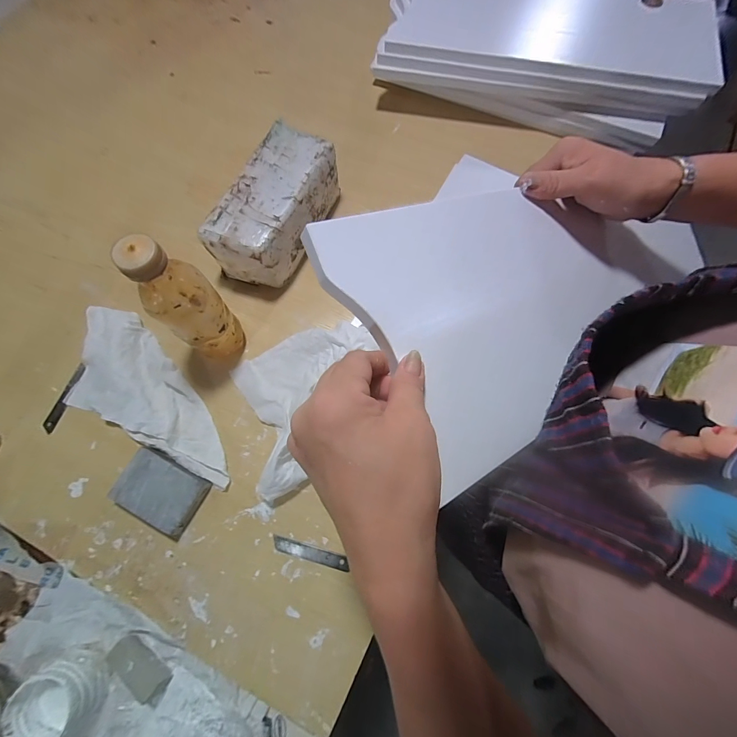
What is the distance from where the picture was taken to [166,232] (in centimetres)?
55.4

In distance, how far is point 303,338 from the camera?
0.471m

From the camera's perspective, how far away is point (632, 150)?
58.2cm

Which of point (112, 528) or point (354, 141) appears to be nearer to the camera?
point (112, 528)

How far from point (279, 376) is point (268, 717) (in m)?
0.392

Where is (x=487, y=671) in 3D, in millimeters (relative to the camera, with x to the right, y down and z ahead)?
(69, 176, 193)

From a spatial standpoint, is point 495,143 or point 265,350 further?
point 495,143

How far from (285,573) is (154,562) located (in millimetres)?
162

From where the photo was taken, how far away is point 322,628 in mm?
387

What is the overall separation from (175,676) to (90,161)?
2.616ft

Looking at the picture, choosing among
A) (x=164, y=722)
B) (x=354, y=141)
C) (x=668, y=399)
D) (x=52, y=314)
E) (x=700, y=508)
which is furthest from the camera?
(x=354, y=141)

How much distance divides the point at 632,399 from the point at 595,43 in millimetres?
781

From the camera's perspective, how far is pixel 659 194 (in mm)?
273

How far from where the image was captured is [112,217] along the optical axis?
22.01 inches

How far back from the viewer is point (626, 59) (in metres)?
0.629

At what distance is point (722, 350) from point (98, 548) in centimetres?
62.2

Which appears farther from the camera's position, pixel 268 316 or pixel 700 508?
pixel 268 316

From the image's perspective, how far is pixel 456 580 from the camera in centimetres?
48.9

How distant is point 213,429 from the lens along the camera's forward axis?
1.483ft

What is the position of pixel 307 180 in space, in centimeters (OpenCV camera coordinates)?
(-8.3, -25.5, 45.3)

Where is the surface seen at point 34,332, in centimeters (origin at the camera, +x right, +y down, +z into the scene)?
(-50.0, -5.3, 49.9)

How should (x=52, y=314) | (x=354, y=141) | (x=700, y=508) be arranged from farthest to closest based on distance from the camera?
1. (x=354, y=141)
2. (x=52, y=314)
3. (x=700, y=508)

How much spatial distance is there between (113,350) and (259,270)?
0.225m
